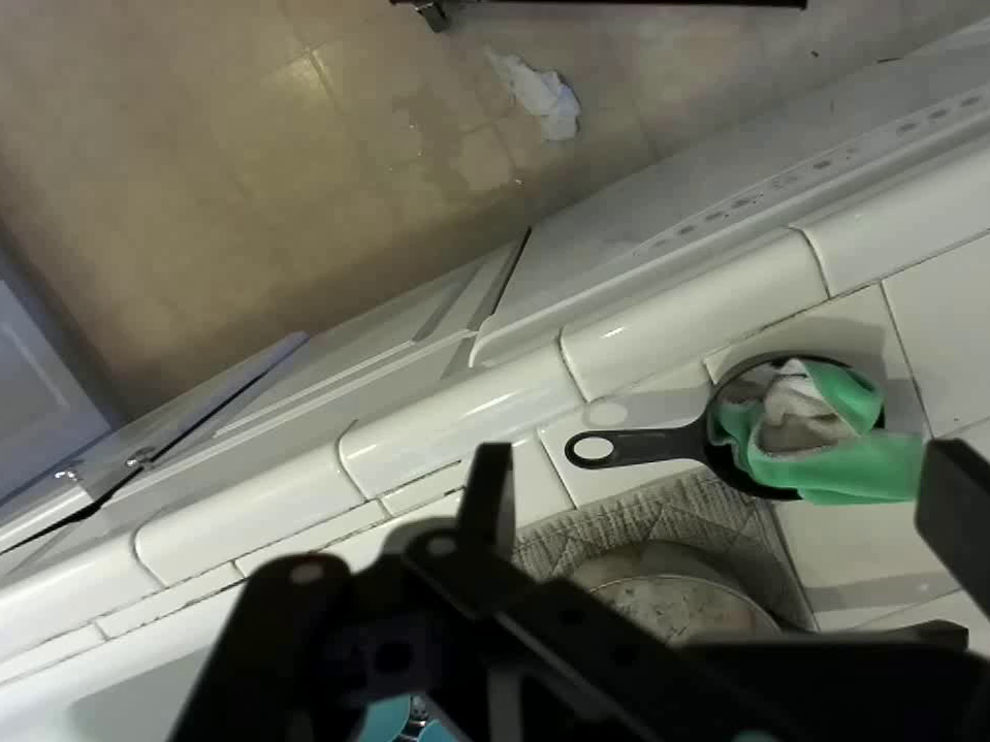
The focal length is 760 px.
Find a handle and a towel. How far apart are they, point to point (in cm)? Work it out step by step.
Handle: pixel (640, 445), depth ≈ 46.9 cm
Towel: pixel (796, 414), depth ≈ 46.4 cm
Gap in the image plane ≈ 9.7 cm
Depth gap = 46.9 - 46.4 = 0.5 cm
Distance = √(gap in the image plane² + depth gap²) = √(9.7² + 0.5²) = 9.7 cm
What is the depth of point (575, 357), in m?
0.45
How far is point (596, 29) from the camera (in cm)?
125.4
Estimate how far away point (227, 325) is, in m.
1.44
